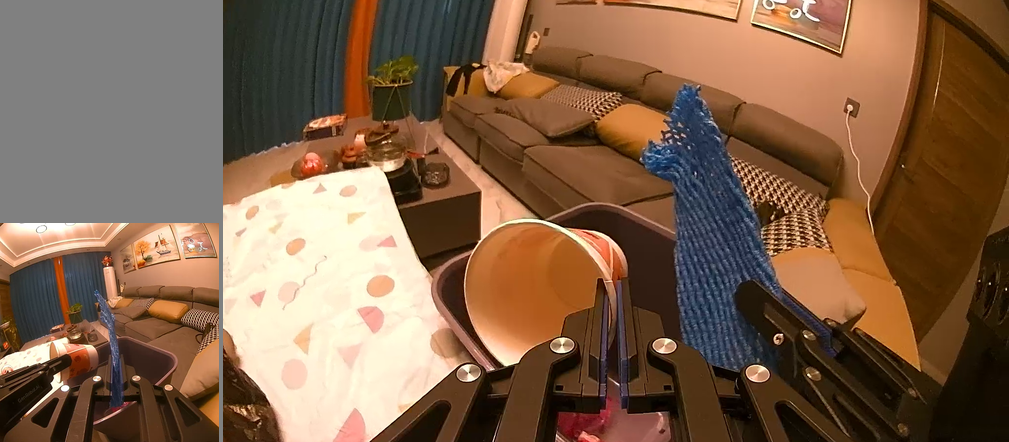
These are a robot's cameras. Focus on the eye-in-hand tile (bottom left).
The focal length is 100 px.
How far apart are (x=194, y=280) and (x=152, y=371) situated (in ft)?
5.597

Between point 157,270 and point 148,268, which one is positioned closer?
point 157,270

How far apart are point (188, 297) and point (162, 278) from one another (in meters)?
0.770

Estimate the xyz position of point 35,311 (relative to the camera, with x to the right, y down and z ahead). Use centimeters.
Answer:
(-232.2, -66.4, 261.0)

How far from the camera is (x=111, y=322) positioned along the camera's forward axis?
140mm

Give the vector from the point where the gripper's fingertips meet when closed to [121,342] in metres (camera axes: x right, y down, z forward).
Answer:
(0.032, -0.003, 0.222)

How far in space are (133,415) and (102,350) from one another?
228 mm

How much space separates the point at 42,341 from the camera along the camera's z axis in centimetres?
253.6

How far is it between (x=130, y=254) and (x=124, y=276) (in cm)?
76.4

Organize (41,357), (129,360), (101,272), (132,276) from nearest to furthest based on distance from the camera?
(129,360) < (41,357) < (132,276) < (101,272)

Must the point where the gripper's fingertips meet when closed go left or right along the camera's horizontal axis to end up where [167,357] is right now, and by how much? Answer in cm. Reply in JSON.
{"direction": "right", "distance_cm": 11.9}

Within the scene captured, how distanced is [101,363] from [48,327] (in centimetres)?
322.1

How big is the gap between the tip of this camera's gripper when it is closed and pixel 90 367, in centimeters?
7.1

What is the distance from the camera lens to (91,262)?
286.1 centimetres

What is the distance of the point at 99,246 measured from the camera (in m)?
2.448

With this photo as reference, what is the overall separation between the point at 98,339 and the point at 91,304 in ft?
8.000

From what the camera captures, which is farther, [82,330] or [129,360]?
[82,330]

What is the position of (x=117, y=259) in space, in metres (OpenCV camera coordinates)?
(0.219, -2.376, 2.795)

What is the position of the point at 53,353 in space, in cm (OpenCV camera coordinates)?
(-10.1, 3.7, 16.4)

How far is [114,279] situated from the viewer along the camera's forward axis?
3.020 meters

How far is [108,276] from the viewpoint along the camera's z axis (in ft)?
9.640

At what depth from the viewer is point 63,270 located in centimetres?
262.4

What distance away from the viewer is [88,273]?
2.952 m

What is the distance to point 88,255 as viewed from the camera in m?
2.745

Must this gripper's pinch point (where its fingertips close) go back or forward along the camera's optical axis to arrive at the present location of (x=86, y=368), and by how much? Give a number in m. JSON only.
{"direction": "forward", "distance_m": 0.045}

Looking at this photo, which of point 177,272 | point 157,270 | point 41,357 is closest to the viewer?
point 41,357

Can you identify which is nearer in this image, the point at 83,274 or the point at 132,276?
the point at 132,276
